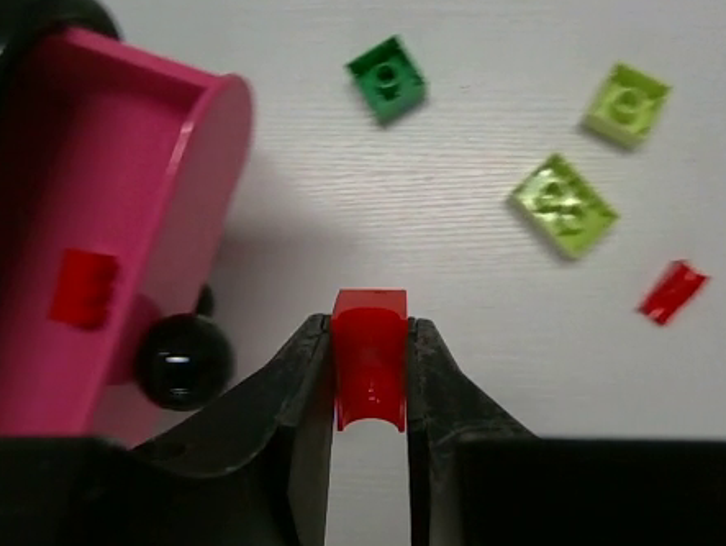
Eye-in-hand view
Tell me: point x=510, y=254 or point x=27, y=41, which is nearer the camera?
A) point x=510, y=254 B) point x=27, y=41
B

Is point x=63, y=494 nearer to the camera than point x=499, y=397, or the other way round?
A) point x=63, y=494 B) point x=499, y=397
A

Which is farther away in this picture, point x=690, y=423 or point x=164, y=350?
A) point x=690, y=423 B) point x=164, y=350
A

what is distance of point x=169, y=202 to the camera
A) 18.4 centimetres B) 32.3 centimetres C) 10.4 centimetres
A

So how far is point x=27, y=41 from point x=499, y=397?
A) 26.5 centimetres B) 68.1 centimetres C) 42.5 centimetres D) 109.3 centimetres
A

